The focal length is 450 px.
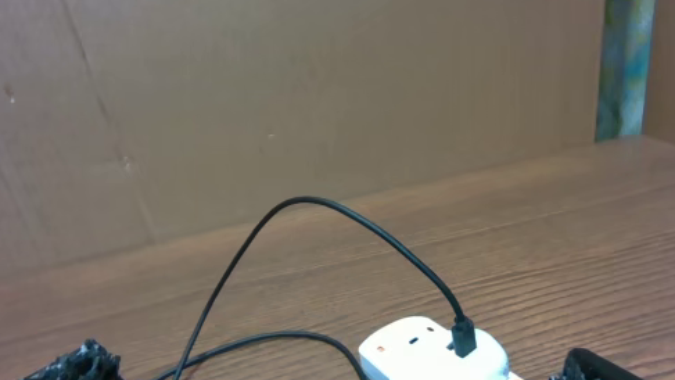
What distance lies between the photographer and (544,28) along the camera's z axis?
2.008ft

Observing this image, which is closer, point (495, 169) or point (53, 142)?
point (53, 142)

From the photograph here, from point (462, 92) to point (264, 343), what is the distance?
430 mm

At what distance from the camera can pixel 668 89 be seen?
62.1 cm

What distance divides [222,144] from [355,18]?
0.778ft

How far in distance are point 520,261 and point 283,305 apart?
9.36 inches

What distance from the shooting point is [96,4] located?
0.530m

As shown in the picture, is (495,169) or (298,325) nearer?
(298,325)

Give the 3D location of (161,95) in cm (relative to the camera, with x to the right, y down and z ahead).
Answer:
(-22.1, -11.9, 57.2)

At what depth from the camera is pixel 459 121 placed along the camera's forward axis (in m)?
0.640

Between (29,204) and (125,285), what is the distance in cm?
18.9

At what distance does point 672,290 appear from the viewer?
0.364 meters

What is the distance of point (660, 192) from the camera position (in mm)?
514

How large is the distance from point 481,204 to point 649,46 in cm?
35.4

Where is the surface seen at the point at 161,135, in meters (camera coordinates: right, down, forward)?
(-0.228, -0.071, 0.588)

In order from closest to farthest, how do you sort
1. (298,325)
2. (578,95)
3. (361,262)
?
(298,325) → (361,262) → (578,95)

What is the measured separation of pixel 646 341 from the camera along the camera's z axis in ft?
1.049

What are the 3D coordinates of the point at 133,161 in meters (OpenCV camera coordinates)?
(-0.267, -0.037, 0.595)

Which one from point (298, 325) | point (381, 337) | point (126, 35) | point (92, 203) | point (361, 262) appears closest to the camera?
point (381, 337)

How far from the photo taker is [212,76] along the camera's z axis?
22.59 inches

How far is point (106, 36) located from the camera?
0.542 m

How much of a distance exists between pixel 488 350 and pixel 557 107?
505 mm

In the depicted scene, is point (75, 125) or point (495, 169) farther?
point (495, 169)
